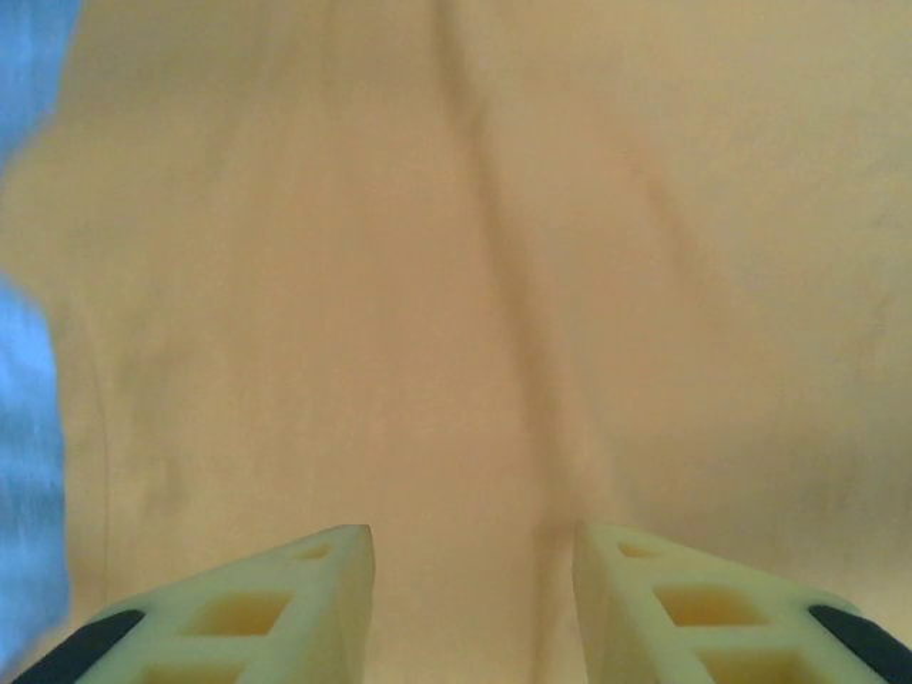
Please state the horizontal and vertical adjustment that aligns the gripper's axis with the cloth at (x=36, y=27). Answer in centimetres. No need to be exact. 18 centimetres to the left and 9 centimetres up
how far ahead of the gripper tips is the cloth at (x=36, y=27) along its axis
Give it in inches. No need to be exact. 7 inches
